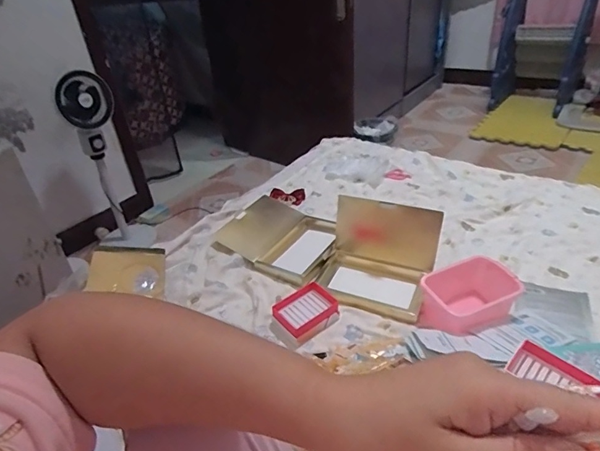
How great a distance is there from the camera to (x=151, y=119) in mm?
2516

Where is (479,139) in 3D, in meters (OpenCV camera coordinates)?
(1.113, -0.532, 2.698)

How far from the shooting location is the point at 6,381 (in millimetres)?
213

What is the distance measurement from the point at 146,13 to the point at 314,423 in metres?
2.338

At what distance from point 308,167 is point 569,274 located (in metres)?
0.741

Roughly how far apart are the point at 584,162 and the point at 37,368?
2664mm

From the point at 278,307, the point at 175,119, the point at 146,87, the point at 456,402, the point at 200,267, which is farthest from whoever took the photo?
the point at 175,119

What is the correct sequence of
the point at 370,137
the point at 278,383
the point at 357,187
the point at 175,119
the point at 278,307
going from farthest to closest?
the point at 175,119 > the point at 370,137 > the point at 357,187 > the point at 278,307 > the point at 278,383

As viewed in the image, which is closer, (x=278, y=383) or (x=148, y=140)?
(x=278, y=383)

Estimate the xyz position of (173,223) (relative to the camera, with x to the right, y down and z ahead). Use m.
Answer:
(-0.625, -0.010, 2.007)

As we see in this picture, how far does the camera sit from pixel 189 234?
3.426ft

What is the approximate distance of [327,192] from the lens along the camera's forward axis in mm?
1213

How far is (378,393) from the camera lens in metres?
0.186

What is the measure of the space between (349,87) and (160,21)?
3.395 feet

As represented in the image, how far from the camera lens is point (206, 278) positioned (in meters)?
0.913

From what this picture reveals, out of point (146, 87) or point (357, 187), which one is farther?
point (146, 87)

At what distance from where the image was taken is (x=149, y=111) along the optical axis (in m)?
2.448

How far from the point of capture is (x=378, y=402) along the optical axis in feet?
0.598

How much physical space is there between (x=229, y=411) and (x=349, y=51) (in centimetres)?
204.0

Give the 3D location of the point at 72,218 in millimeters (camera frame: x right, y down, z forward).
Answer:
(-983, -31, 1726)

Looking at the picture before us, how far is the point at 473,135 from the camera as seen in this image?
2699mm

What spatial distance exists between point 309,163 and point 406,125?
1671 mm

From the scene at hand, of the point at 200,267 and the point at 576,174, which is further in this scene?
the point at 576,174
